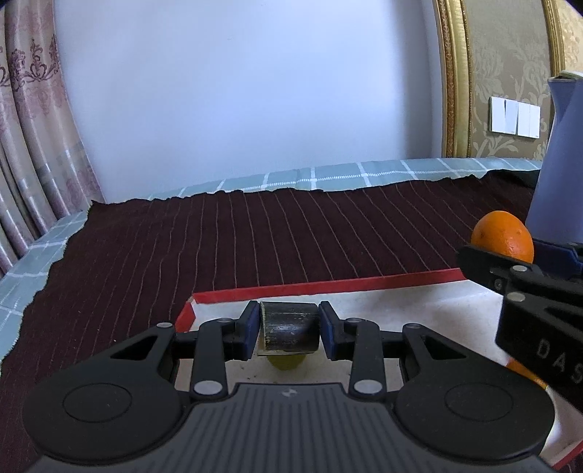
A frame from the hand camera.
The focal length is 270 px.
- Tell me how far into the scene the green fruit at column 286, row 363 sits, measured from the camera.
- The camera is 18.5 cm from the green fruit at column 286, row 363.
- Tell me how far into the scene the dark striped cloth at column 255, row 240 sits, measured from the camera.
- The camera is 33.4 cm from the dark striped cloth at column 255, row 240.
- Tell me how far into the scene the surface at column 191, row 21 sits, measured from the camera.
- The camera is 52.2 cm from the surface at column 191, row 21.
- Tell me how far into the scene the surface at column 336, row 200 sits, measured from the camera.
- The camera is 38.2 cm from the surface at column 336, row 200.
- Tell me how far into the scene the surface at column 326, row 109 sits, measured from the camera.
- The camera is 64.4 cm from the surface at column 326, row 109.
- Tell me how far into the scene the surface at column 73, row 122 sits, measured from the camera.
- The camera is 72.1 cm from the surface at column 73, row 122.
